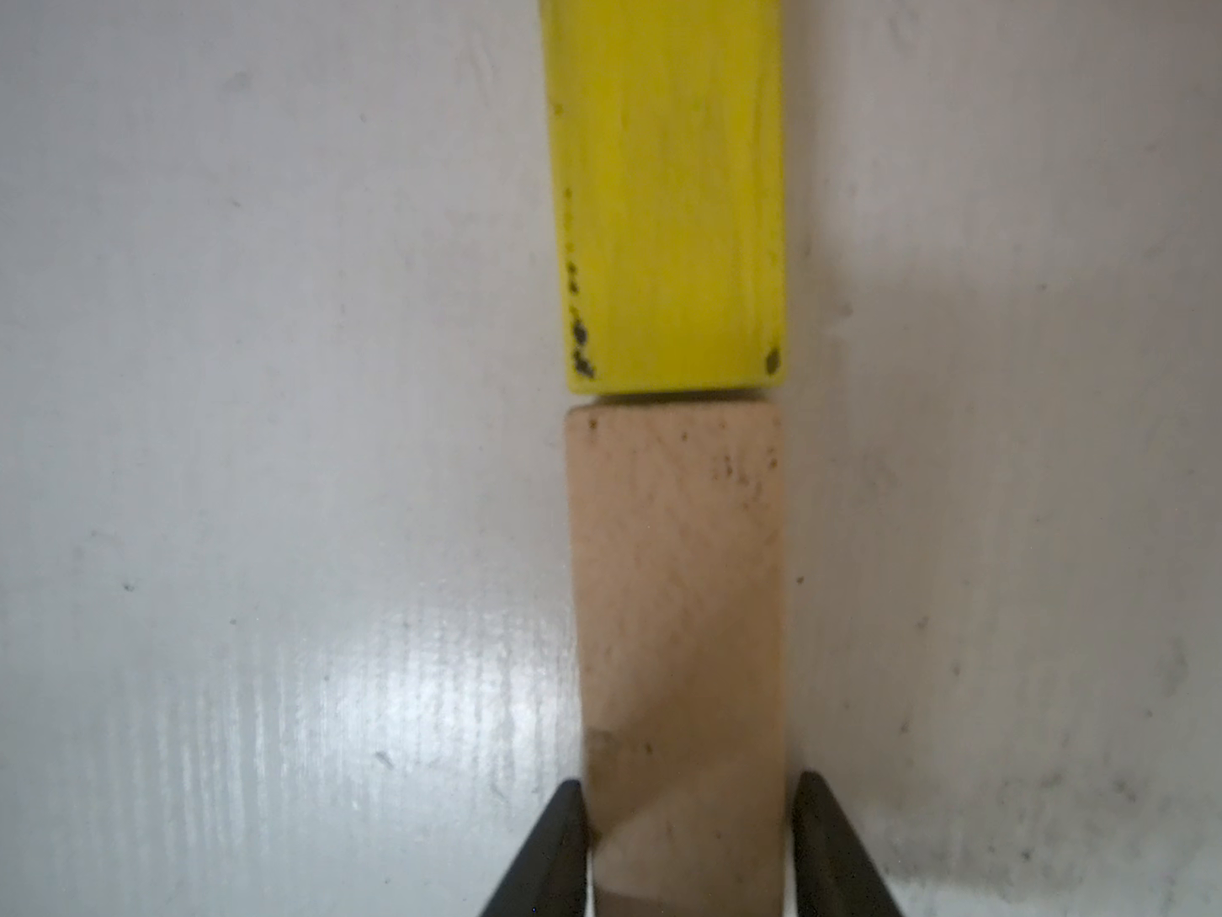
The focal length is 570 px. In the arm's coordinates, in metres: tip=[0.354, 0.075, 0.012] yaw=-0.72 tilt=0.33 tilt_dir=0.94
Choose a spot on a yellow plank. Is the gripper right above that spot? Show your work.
Yellow plank: pixel (668, 189)
Spot straight below the gripper: (674, 817)
Error right in the picture ~ -0.001 m
Error up in the picture ~ 0.088 m
Picture right, in the arm's axes = (cos(yaw), sin(yaw)) = (cos(-0.72), sin(-0.72)) = (0.752, -0.659)
Picture up, in the arm's axes = (-sin(yaw), cos(yaw)) = (0.659, 0.752)
Move = error right * picture right + error up * picture up = -0.001 * (0.752, -0.659) + 0.088 * (0.659, 0.752) = (0.057, 0.067) m
Goal = tip + move = (0.354, 0.075) + (0.057, 0.067) = (0.411, 0.142) m
Distance to move = sqrt(0.057**2 + 0.067**2) = 0.088 m
Lined up (within 0.02 m)? 0.088 >= 0.02, so no
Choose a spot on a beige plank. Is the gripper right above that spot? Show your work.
Beige plank: pixel (677, 590)
Spot straight below the gripper: (674, 817)
Error right in the picture ~ 0.001 m
Error up in the picture ~ 0.040 m
Picture right, in the arm's axes = (cos(yaw), sin(yaw)) = (cos(-0.72), sin(-0.72)) = (0.752, -0.659)
Picture up, in the arm's axes = (-sin(yaw), cos(yaw)) = (0.659, 0.752)
Move = error right * picture right + error up * picture up = 0.001 * (0.752, -0.659) + 0.040 * (0.659, 0.752) = (0.027, 0.029) m
Goal = tip + move = (0.354, 0.075) + (0.027, 0.029) = (0.381, 0.104) m
Distance to move = sqrt(0.027**2 + 0.029**2) = 0.040 m
Lined up (within 0.02 m)? 0.040 >= 0.02, so no
